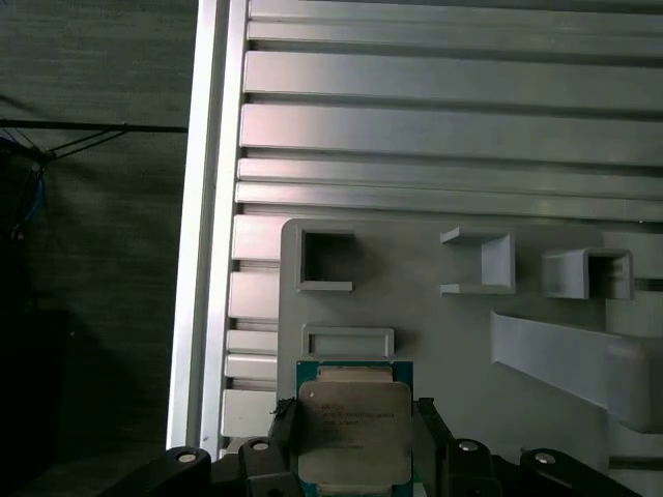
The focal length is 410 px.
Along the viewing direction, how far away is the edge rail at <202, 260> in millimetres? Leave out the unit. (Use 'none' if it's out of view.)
284

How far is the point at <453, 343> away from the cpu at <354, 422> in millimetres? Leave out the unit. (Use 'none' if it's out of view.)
137

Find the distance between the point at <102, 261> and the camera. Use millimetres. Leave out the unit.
1125

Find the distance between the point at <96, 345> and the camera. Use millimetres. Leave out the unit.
1100

